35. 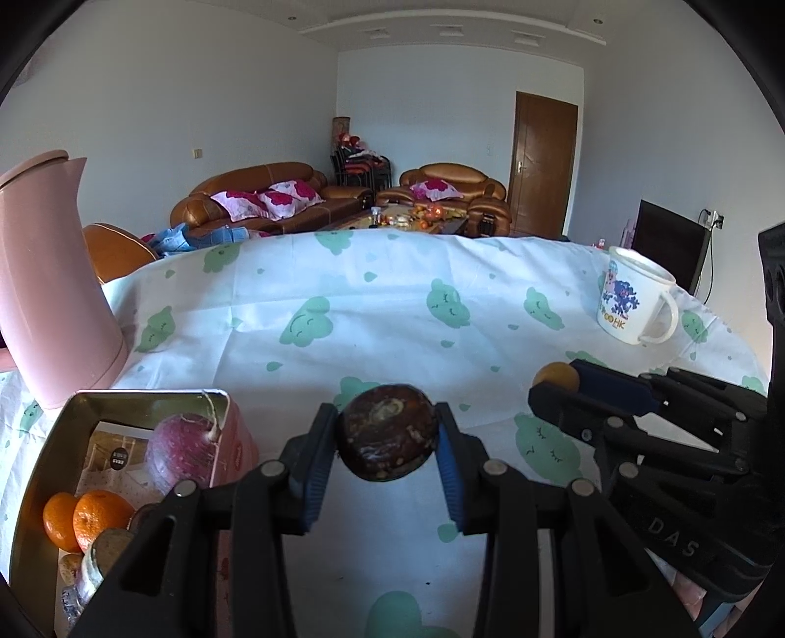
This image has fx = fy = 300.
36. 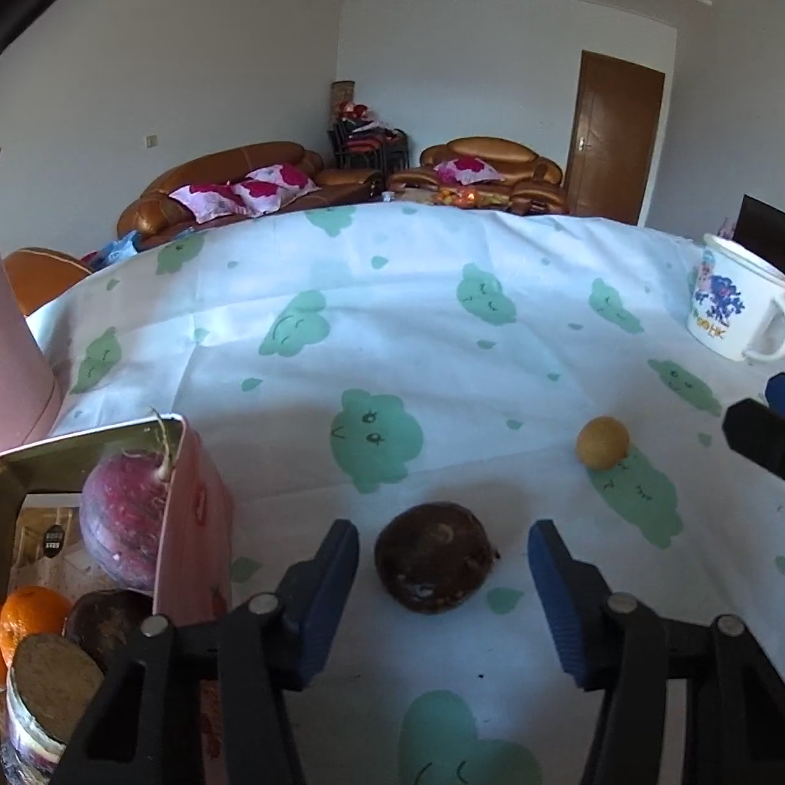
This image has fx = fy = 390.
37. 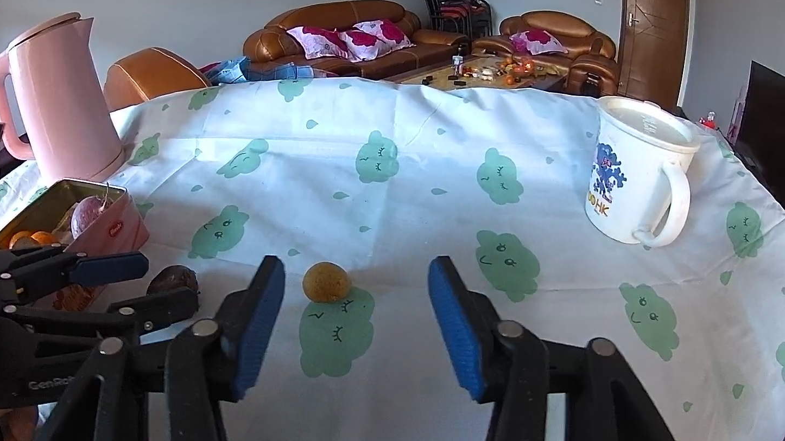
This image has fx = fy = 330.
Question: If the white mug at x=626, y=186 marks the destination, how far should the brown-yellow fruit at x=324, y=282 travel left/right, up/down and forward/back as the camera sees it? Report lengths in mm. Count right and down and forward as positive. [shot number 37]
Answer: (217, -54, -2)

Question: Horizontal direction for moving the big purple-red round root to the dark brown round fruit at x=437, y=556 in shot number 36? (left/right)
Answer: right

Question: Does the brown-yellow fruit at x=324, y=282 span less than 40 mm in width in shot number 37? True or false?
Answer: True

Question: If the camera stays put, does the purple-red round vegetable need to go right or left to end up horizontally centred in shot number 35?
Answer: right

